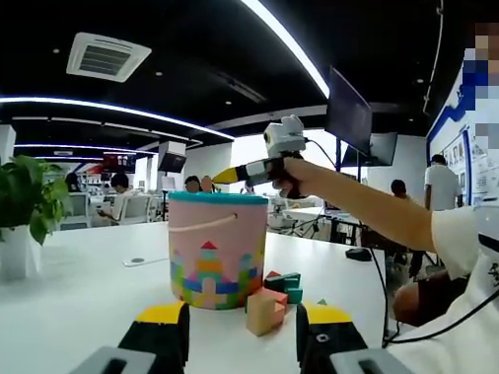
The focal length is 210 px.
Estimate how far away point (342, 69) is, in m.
2.26
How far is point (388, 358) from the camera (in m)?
0.05
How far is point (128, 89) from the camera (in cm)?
299.1
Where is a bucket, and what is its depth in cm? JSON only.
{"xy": [216, 228], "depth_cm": 32.5}
